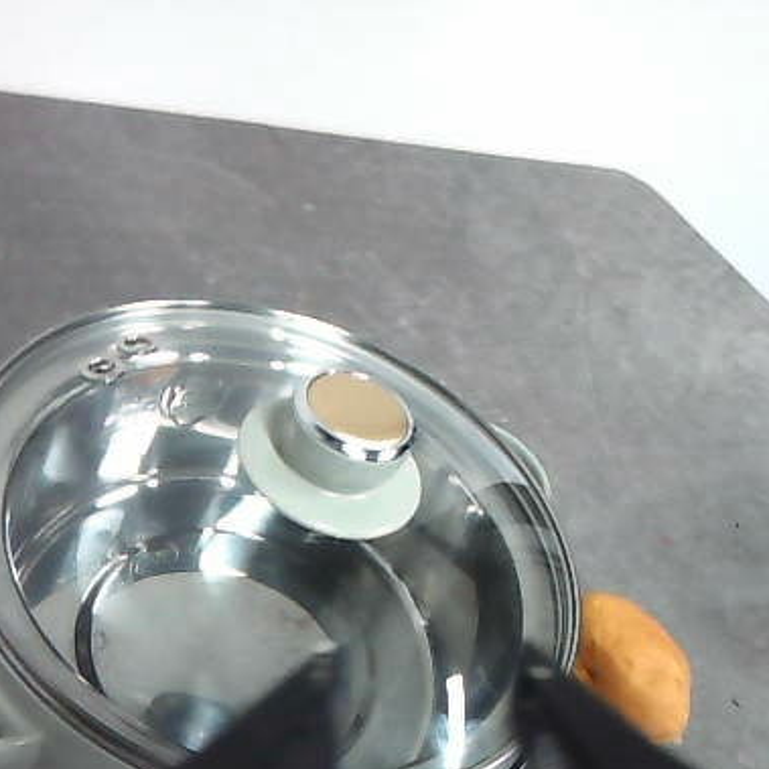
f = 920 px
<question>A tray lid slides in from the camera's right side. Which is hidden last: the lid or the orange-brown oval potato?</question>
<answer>The lid</answer>
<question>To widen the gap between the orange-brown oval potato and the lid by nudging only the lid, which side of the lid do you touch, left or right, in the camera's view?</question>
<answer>Right</answer>
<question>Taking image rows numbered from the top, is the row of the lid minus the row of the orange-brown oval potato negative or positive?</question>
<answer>Negative</answer>
